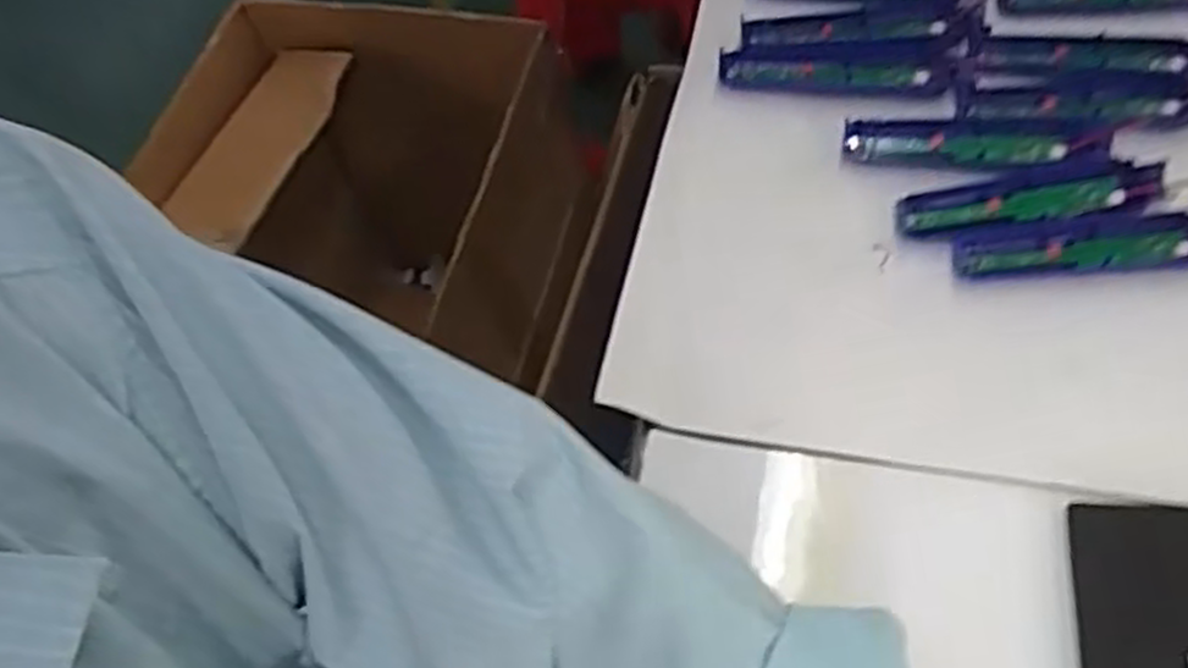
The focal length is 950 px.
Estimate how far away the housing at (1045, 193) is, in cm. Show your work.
Endpoints: (894, 218), (1165, 172)
True span ≈ 17.1 cm
Span in pixels = sqrt((1165 - 894)^2 + (218 - 172)^2) = 275 px
Distance from the camera = focal length * true span / span in pixels = 950 * 17.1 / 275 = 59.1 cm
